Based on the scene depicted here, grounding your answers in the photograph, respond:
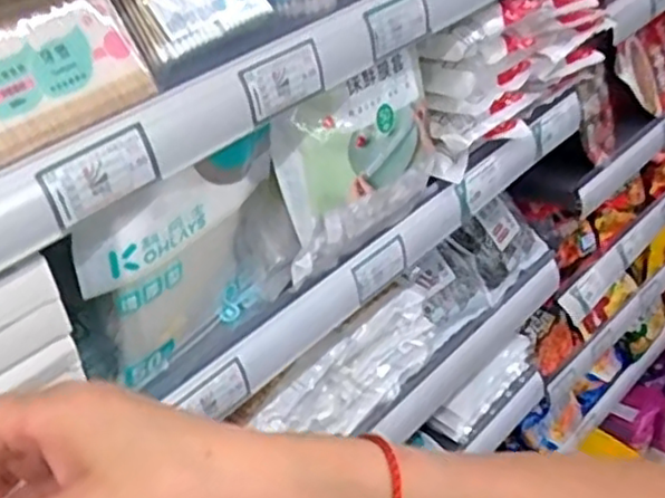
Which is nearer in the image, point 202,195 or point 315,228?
point 202,195

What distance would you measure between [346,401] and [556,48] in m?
0.421

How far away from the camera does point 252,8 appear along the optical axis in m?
0.473

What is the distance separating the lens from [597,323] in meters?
1.392

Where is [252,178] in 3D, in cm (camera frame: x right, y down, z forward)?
(-5.6, -4.9, 52.9)

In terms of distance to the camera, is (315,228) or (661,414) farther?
(661,414)

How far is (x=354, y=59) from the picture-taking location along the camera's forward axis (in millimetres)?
519

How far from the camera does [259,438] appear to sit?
269 mm

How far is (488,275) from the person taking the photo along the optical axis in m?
0.951

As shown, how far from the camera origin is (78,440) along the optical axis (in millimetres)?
257

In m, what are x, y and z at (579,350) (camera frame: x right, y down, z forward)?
(0.423, 0.173, 1.324)

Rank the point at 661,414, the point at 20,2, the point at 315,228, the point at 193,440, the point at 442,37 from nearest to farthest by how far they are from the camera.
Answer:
the point at 193,440 < the point at 20,2 < the point at 315,228 < the point at 442,37 < the point at 661,414

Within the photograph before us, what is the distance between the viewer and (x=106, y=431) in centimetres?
25.6

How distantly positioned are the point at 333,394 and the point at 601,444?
40.57 inches

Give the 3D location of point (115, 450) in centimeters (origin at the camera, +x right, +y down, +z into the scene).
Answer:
(-7.3, 6.8, 25.4)

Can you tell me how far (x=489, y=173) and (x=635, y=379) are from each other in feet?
3.441

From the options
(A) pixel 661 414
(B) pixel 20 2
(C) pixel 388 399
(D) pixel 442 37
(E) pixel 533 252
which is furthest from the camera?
(A) pixel 661 414

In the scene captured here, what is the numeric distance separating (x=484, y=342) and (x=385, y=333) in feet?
1.044

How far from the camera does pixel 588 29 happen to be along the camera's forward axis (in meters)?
0.854

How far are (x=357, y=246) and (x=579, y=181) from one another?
48.8cm

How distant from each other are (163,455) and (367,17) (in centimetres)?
35.8

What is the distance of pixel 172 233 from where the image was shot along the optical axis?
0.460 meters
